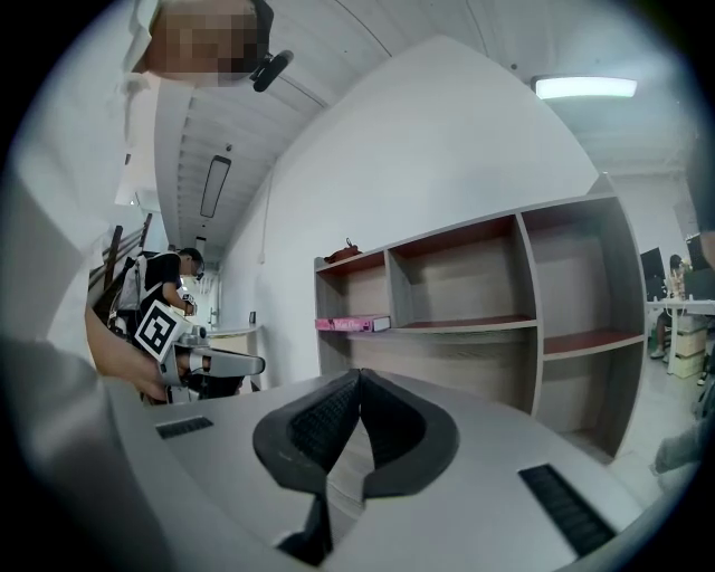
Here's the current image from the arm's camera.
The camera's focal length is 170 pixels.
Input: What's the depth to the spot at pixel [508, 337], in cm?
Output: 32.1
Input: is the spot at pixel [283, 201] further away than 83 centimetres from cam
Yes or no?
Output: yes
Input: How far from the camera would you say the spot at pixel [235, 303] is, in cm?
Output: 205.2
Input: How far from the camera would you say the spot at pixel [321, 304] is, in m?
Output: 0.616
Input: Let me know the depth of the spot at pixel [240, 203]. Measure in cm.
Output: 216.7
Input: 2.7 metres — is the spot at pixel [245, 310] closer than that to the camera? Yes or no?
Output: yes
